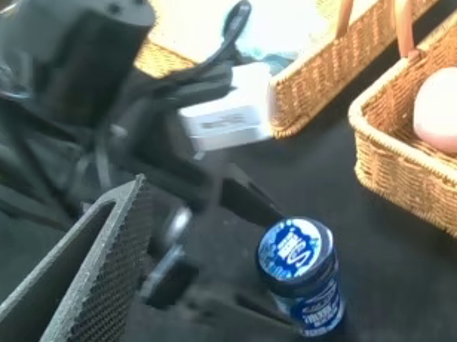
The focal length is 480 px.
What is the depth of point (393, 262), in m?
0.37
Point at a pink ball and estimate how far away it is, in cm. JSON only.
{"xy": [453, 119], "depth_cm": 38.3}
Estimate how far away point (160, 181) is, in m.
0.27
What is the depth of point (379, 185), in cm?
40.2
